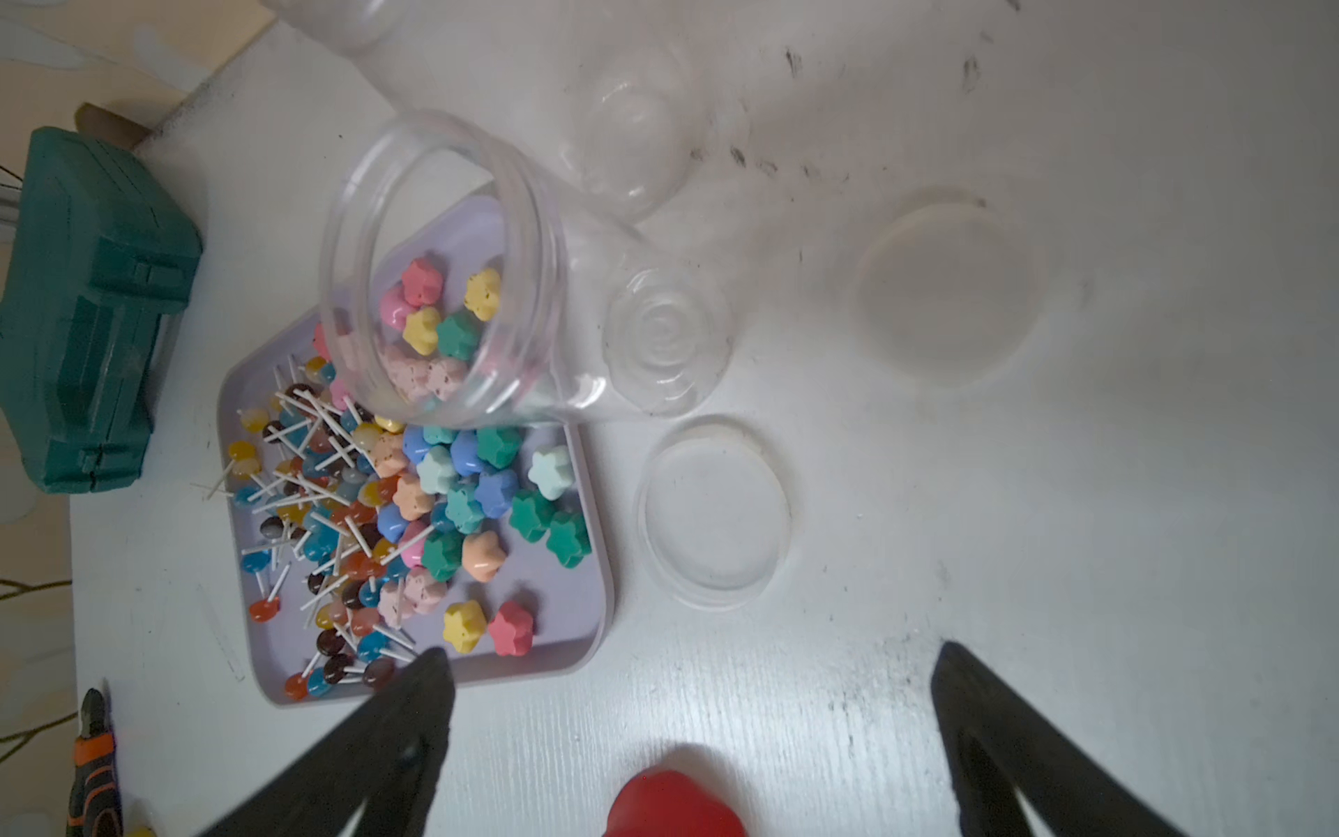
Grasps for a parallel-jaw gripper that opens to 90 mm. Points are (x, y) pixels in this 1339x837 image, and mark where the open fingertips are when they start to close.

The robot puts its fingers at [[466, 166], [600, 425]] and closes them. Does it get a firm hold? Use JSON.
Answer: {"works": true}

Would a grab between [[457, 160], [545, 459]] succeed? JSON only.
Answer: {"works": true}

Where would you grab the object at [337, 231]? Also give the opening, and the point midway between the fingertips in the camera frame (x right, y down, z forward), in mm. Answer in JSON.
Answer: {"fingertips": [[471, 465], [546, 123]], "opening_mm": 88, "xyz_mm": [-47, -27, 127]}

